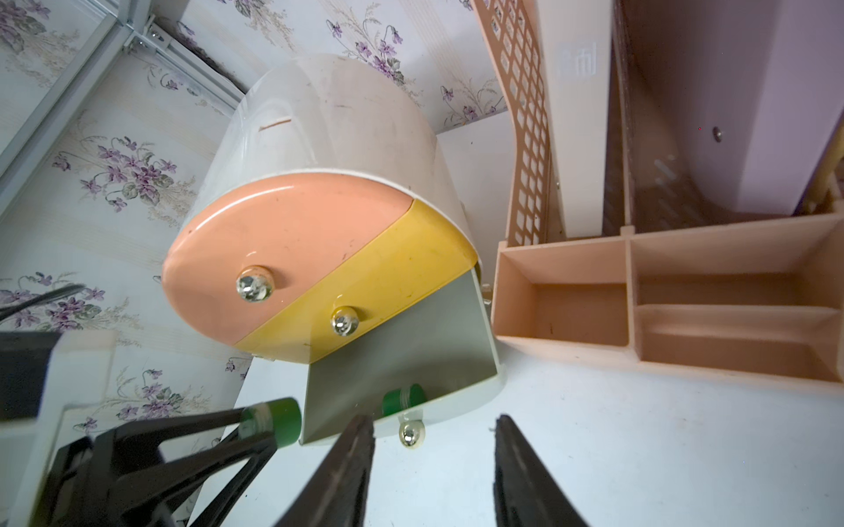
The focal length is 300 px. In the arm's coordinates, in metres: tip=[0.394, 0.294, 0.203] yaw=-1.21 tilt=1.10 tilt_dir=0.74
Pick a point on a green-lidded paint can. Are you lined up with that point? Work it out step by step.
Green-lidded paint can: at (277, 416)
Spot straight below the gripper: (575, 437)
Gap right in the image ≈ -0.156 m
Gap up in the image ≈ 0.010 m
Image right, in the arm's axes = (cos(yaw), sin(yaw)) = (cos(-1.21), sin(-1.21)) = (0.353, -0.936)
Image up, in the arm's axes = (-sin(yaw), cos(yaw)) = (0.936, 0.353)
Move = gap right × image right + gap up × image up = -0.156 × (0.353, -0.936) + 0.010 × (0.936, 0.353) = (-0.046, 0.150) m
Goal = tip + move = (0.394, 0.294) + (-0.046, 0.150) = (0.348, 0.444) m
Distance to move = √((-0.046)² + 0.150²) = 0.157 m
Lined up (within 0.02 m)? 0.157 ≥ 0.02, so no
